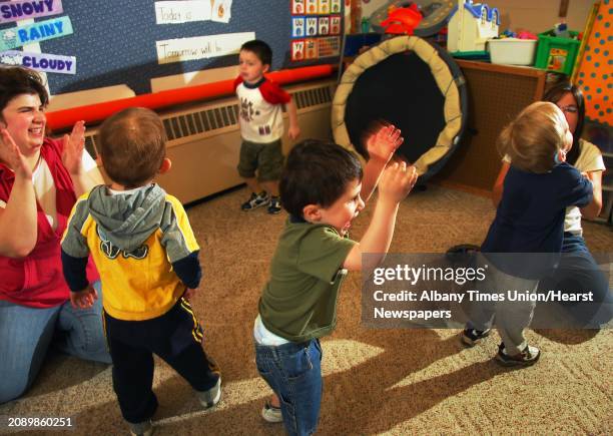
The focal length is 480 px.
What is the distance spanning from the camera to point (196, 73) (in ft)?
8.66

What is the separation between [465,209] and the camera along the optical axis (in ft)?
9.04

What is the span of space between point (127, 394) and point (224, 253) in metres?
1.08

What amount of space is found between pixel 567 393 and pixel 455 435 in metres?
0.43

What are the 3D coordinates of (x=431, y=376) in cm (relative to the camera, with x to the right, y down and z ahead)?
(42, 53, 162)

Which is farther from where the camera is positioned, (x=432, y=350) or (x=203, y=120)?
(x=203, y=120)

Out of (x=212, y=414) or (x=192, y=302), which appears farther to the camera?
(x=192, y=302)

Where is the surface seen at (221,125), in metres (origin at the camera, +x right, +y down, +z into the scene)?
(-0.49, -0.54, 2.79)

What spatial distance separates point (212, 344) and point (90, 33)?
1521 millimetres

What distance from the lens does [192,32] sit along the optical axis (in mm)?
2553

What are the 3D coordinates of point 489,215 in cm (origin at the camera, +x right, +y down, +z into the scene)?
(102, -1, 267)

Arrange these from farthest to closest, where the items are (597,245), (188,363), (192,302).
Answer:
(597,245)
(192,302)
(188,363)

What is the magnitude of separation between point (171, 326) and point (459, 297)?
4.17ft

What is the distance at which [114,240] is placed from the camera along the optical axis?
3.62 ft

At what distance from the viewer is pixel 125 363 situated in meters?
1.29

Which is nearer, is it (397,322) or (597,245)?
(397,322)

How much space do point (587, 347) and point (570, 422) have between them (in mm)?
403

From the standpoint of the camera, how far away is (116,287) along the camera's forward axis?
3.93 feet

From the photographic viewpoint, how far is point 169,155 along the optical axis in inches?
102

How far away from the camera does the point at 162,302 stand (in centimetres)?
124

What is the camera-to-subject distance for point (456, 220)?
264 cm

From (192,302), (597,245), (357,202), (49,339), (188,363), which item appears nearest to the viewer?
(357,202)

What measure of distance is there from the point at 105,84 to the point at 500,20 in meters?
2.47
